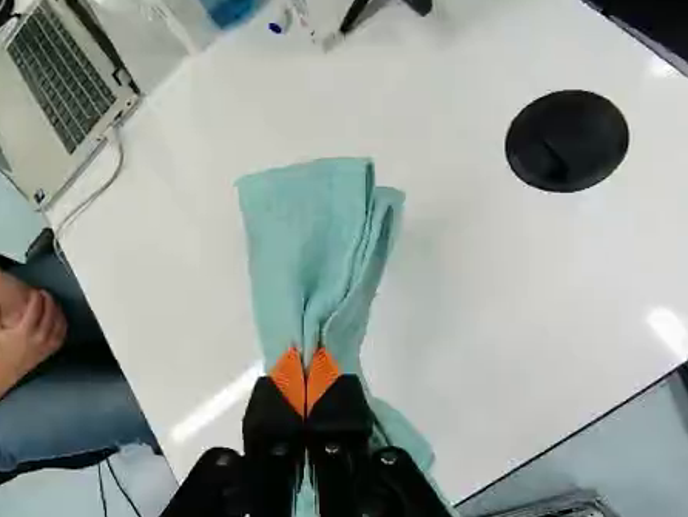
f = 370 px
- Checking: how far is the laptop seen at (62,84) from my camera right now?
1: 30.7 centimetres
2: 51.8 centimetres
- 2
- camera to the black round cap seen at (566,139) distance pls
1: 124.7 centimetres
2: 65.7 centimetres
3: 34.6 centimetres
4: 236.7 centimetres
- 3
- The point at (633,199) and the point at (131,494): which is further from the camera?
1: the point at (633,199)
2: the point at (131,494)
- 2
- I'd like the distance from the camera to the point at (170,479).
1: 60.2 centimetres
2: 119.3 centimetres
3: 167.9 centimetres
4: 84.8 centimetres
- 2
